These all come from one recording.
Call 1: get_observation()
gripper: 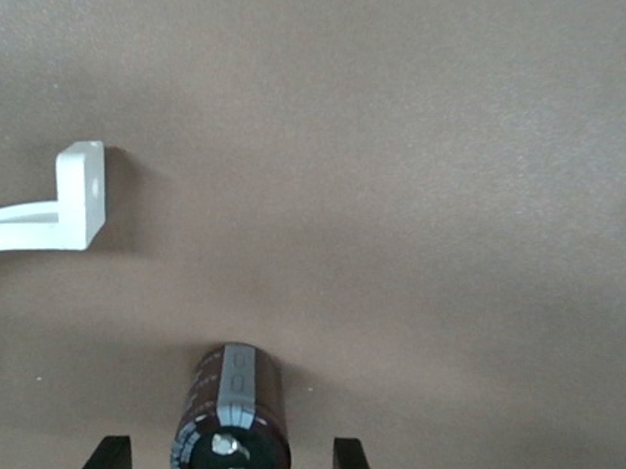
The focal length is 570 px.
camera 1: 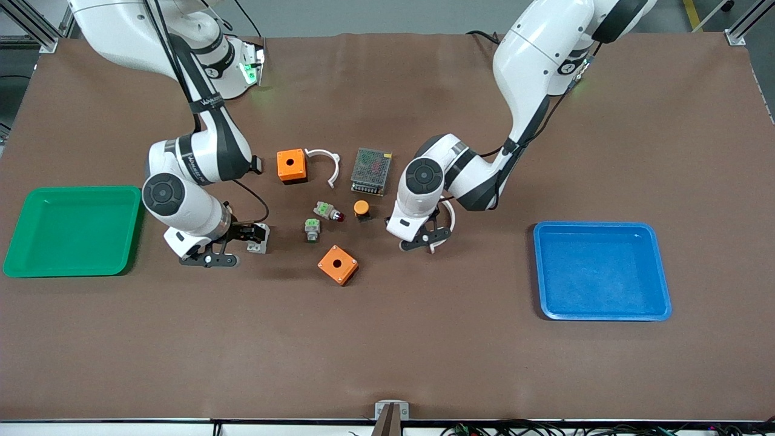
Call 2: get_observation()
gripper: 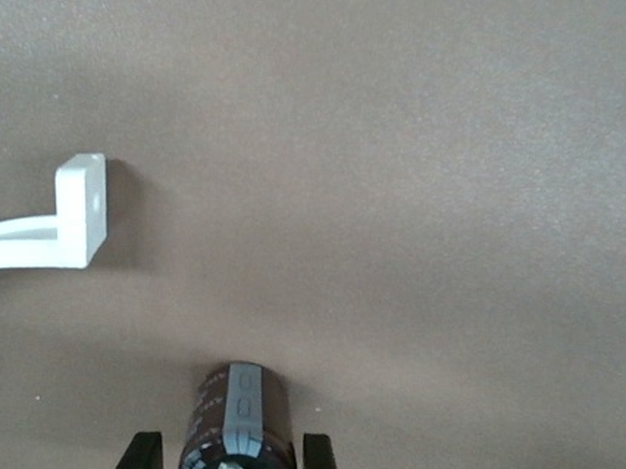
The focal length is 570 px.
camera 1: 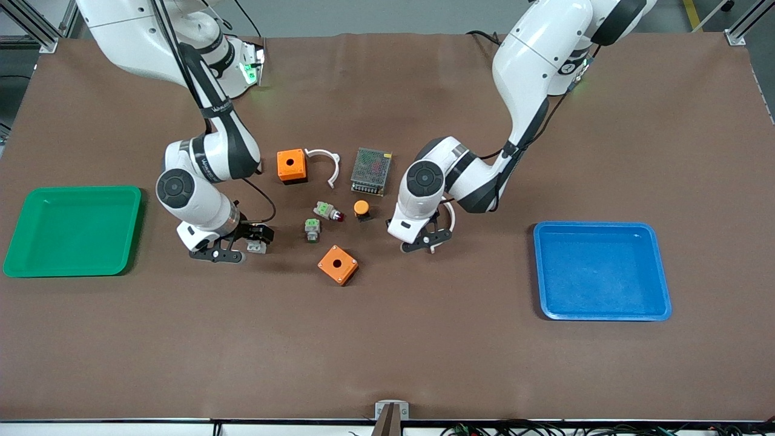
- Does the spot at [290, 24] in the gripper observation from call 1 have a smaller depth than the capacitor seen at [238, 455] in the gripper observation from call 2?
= No
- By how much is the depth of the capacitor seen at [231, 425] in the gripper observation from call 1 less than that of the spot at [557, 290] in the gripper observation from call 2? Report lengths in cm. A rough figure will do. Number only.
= 4
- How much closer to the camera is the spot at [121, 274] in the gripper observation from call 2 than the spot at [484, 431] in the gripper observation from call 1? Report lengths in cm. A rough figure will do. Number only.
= 3
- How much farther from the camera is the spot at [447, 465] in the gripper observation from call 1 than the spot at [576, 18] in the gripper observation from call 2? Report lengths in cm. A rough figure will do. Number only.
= 3
